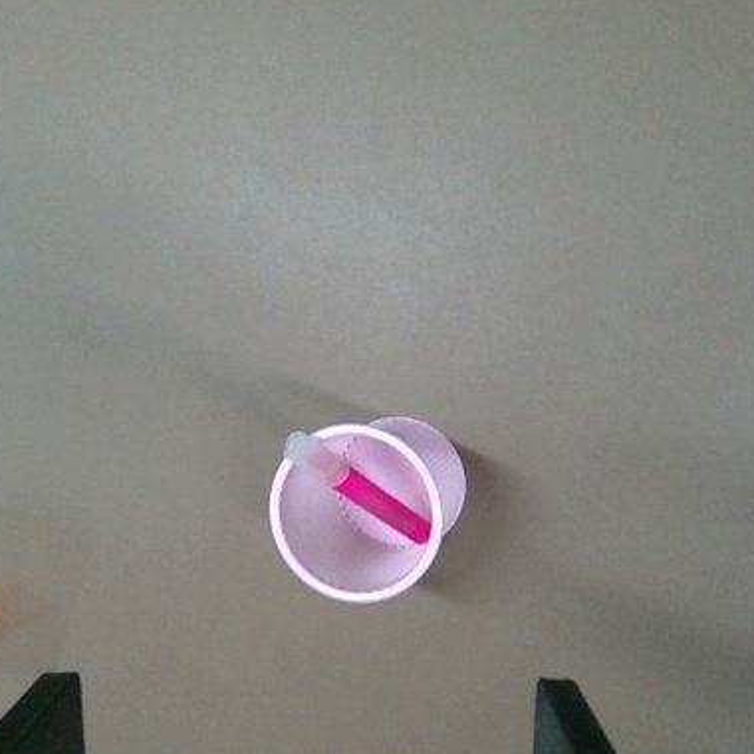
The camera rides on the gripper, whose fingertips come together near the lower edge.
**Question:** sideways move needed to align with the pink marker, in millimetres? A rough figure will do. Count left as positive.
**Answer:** 15

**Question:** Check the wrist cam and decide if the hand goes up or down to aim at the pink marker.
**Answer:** up

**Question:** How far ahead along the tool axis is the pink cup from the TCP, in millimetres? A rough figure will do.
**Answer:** 277

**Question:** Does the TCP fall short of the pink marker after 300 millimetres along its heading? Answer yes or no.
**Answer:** No

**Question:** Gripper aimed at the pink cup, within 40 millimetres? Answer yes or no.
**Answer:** Yes

